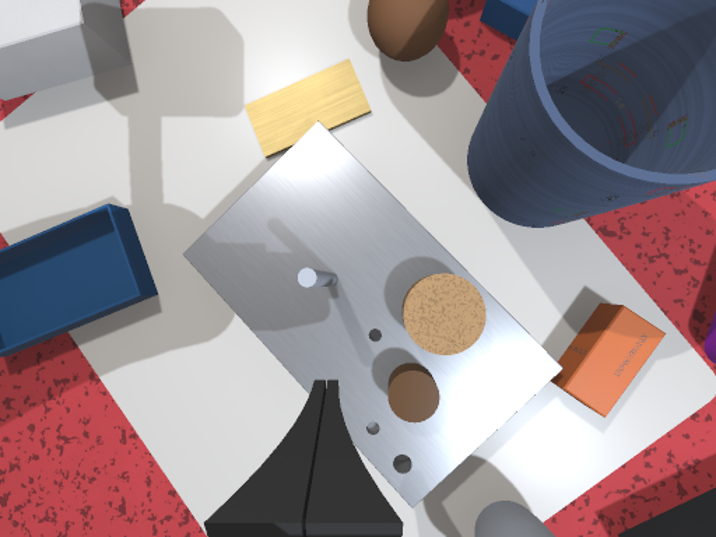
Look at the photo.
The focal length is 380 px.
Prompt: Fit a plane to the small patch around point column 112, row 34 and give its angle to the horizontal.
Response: About 90°

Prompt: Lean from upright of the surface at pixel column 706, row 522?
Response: About 0°

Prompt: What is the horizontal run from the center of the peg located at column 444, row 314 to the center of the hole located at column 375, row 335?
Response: About 0.034 m

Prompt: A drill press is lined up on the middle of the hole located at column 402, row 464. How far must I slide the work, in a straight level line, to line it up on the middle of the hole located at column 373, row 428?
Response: About 0.023 m

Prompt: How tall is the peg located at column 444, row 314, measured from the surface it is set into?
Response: About 0.020 m

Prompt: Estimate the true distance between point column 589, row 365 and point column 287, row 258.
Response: About 0.160 m

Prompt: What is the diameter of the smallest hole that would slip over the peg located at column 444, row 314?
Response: About 0.037 m

